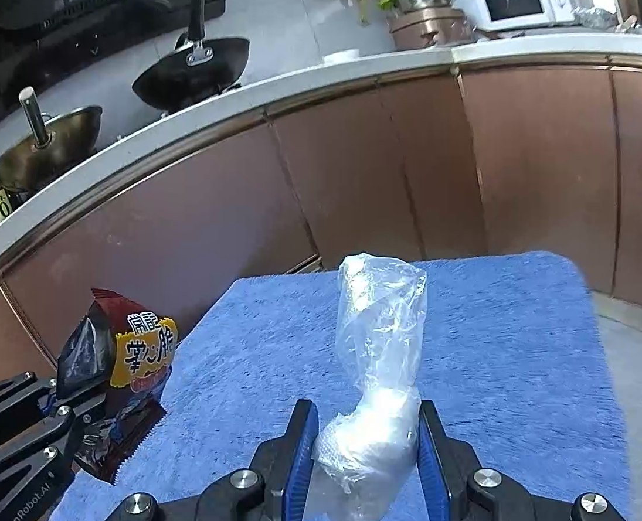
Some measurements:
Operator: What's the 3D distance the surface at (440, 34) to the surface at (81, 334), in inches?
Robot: The distance of the surface at (440, 34) from the surface at (81, 334) is about 55.4 inches.
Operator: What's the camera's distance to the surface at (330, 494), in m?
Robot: Looking through the camera, the surface at (330, 494) is about 0.101 metres away.
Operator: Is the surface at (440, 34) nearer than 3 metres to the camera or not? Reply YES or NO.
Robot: YES
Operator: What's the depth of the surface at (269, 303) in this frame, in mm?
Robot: Along the camera's viewing axis, the surface at (269, 303) is 568 millimetres out.
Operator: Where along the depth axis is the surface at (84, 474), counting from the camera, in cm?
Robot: The estimated depth of the surface at (84, 474) from the camera is 35.2 centimetres.
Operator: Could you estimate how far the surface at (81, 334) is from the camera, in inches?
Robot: The z-distance from the camera to the surface at (81, 334) is 5.9 inches.
